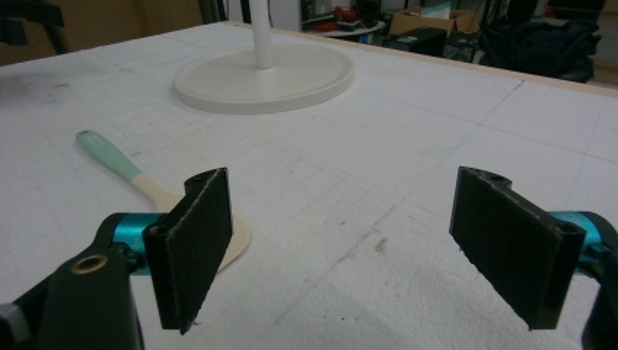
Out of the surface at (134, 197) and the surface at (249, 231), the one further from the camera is the surface at (134, 197).
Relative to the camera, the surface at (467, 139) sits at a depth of 0.23 metres.
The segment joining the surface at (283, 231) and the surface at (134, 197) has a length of 0.10 metres.
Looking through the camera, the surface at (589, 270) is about 0.07 metres away.
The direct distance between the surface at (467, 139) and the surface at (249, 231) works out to 0.17 metres.
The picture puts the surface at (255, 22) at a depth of 0.34 metres.
